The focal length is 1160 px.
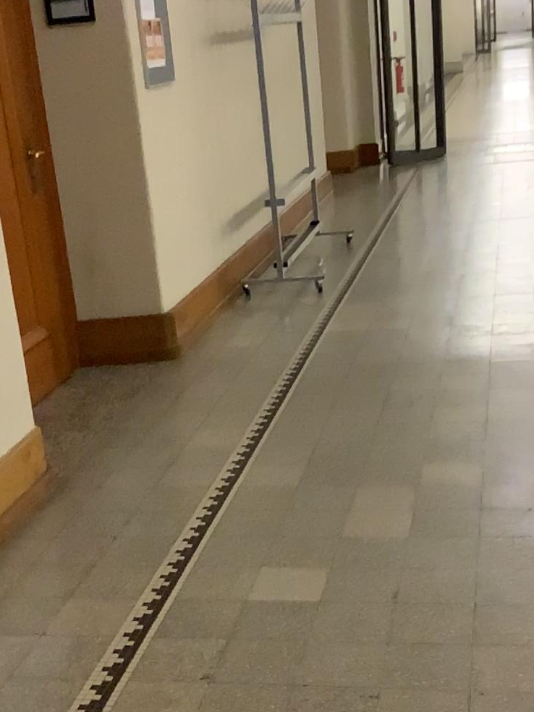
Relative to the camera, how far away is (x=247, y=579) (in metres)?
3.16

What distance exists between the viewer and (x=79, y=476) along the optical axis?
4024 millimetres

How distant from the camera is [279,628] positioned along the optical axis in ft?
9.44

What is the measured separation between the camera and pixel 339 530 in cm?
340

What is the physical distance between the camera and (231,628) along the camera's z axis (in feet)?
9.53
